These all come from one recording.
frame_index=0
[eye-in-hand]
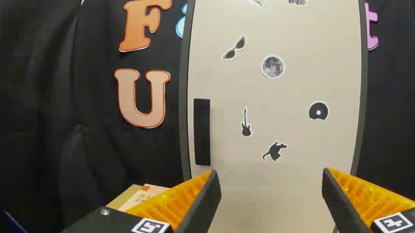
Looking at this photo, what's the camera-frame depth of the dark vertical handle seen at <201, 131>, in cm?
Approximately 37.6 cm.

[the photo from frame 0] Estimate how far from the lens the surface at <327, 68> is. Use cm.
34.1 cm from the camera.

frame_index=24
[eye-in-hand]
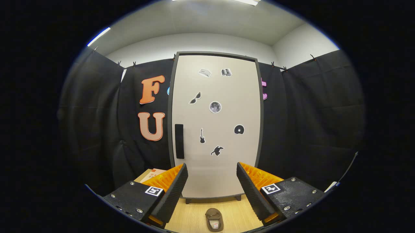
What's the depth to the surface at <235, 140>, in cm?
It's about 36.9 cm away.

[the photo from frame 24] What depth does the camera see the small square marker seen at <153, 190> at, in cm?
Close to 6.2 cm.

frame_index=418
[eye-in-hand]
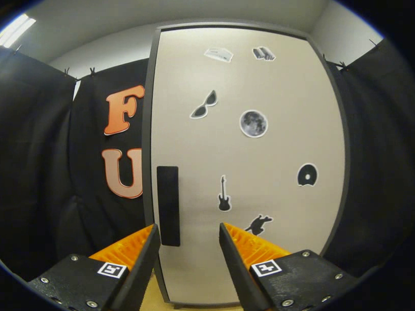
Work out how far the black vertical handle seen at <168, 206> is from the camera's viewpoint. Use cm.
The black vertical handle seen at <168, 206> sits about 20.7 cm away.

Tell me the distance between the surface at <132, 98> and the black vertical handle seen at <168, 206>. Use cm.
Somewhere around 79.7 cm.

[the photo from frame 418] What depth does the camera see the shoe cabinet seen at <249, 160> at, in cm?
I'd estimate 23.0 cm.

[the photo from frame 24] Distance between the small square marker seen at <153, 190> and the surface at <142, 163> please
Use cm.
Somewhere around 110.8 cm.

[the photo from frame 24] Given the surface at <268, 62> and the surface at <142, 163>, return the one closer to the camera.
The surface at <142, 163> is closer to the camera.

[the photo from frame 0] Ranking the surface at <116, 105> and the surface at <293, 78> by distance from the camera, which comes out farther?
The farther one is the surface at <116, 105>.

